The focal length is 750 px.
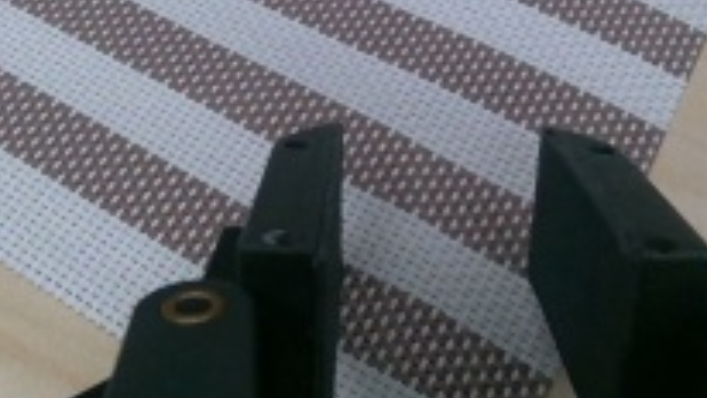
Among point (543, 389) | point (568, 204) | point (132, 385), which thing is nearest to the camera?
point (132, 385)

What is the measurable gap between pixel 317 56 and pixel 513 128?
0.118 feet

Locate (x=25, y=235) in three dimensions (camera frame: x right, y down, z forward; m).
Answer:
(-0.050, 0.005, 0.117)

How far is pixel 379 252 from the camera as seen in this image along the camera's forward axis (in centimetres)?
11.5

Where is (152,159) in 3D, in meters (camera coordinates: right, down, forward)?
(-0.033, -0.007, 0.122)

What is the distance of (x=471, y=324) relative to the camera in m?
0.110

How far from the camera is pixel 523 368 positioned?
0.108 meters

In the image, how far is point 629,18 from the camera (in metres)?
0.132

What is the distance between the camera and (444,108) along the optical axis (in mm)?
125

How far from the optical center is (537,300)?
111 millimetres

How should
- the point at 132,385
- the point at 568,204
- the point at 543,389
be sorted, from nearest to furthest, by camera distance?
the point at 132,385 < the point at 568,204 < the point at 543,389

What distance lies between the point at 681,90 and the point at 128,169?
3.69 inches

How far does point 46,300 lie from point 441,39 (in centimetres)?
7.7

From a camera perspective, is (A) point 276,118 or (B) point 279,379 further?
(A) point 276,118

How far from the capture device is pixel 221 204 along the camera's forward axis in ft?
0.385

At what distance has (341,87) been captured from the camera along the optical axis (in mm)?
127

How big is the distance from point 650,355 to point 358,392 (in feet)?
0.153

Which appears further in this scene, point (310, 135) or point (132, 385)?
point (310, 135)

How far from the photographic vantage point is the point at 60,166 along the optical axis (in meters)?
0.122

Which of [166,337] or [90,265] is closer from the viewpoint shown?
[166,337]

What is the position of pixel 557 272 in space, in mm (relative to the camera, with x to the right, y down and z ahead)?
(23, 8, 85)

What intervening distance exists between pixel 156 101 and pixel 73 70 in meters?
0.016

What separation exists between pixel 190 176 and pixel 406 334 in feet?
0.139
